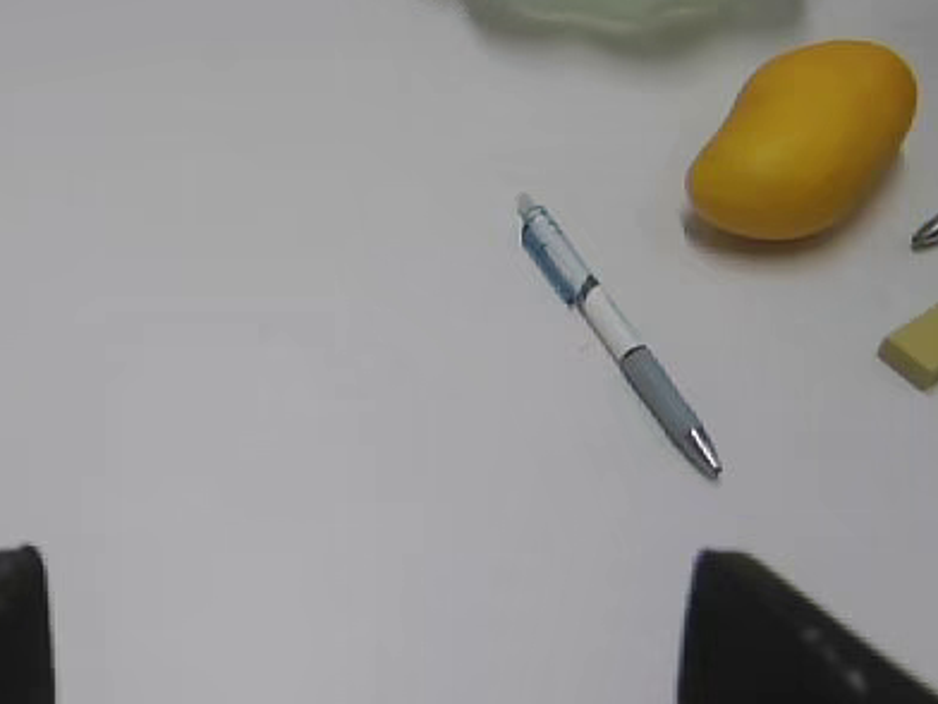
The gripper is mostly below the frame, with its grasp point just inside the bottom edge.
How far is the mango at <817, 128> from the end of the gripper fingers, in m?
~0.397 metres
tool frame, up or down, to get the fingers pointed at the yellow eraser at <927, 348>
down
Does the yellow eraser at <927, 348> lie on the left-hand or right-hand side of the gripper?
right
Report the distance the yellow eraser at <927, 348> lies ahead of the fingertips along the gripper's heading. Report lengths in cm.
~30.5 centimetres
